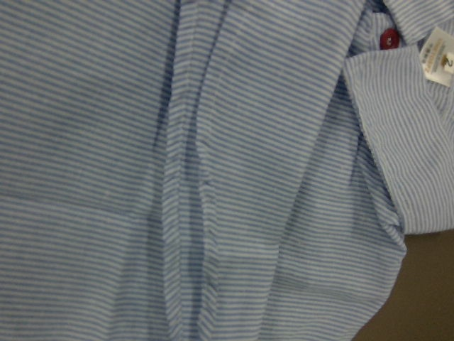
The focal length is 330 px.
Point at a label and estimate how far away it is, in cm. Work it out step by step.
Position in the image: (439, 56)
Opposite edges: (436, 26), (436, 82)
Size in pixels = 82 - 26 = 56 px
Actual size ≈ 2.9 cm
Depth = focal length × actual size / size in pixels = 330 × 2.9 / 56 = 17.1 cm
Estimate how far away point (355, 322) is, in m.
0.186
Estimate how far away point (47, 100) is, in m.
0.128
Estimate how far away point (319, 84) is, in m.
0.159
